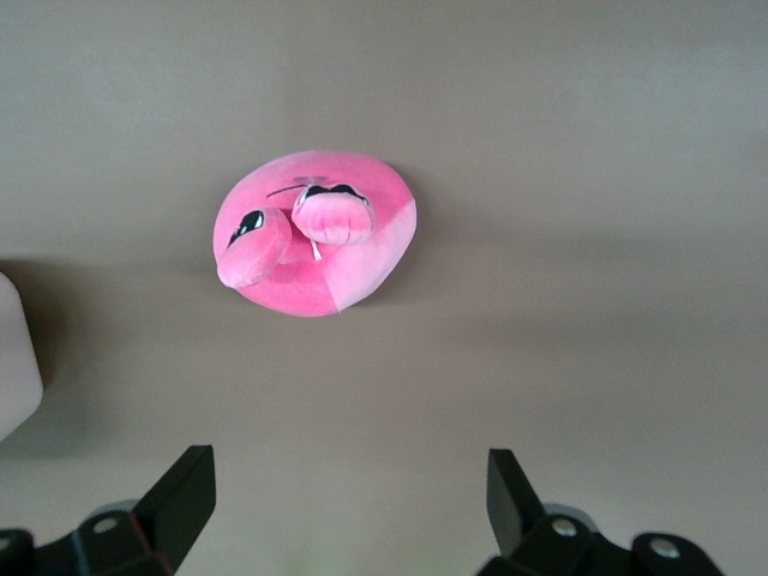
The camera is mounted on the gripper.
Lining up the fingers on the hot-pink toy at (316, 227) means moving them 0.034m left and 0.084m up.
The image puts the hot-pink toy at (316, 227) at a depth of 0.301m.
